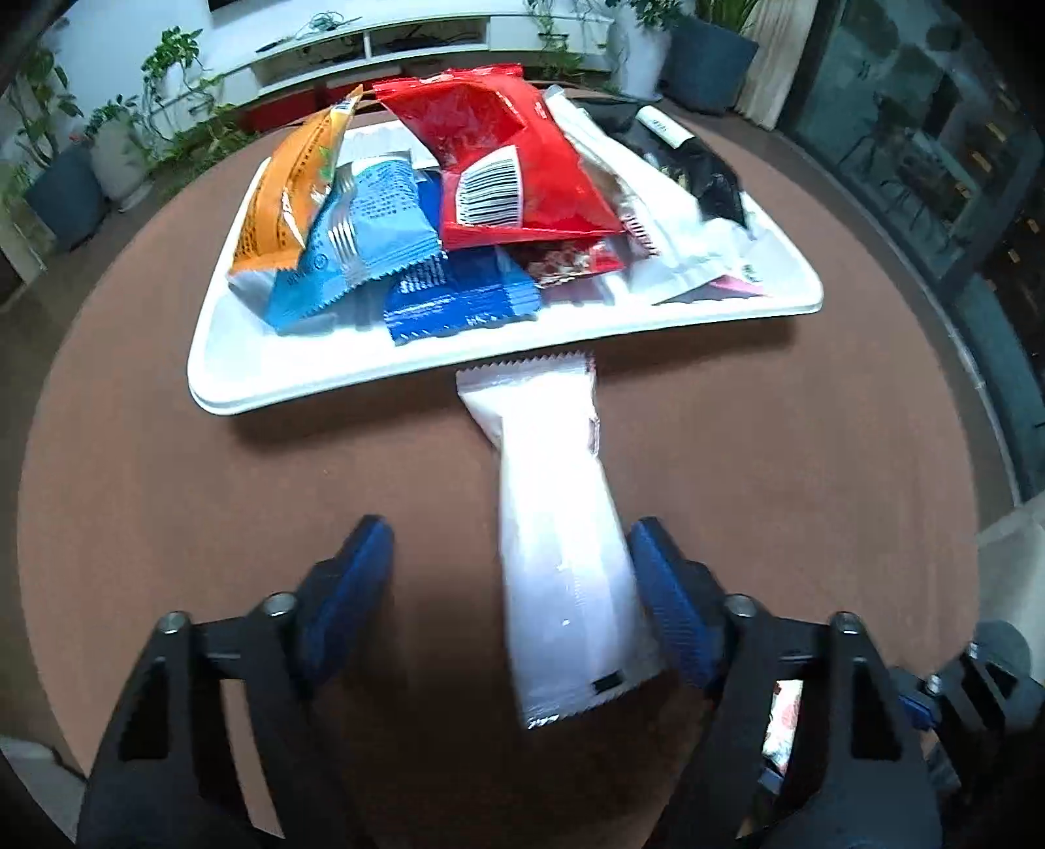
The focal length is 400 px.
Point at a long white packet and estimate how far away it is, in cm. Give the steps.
Pixel: (556, 523)
Endpoints: (498, 549), (620, 525)
Size in the image = √((620 - 498)² + (549 - 525)²) = 124 px
Physical size ≈ 4.0 cm
Distance = focal length × physical size / size in the image = 400 × 4.0 / 124 = 12.9 cm
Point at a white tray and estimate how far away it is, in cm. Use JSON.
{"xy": [262, 392], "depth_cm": 12.6}
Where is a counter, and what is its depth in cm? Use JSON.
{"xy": [196, 497], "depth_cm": 14.1}
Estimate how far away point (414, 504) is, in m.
0.147
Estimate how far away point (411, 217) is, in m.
0.146
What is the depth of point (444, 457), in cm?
15.6
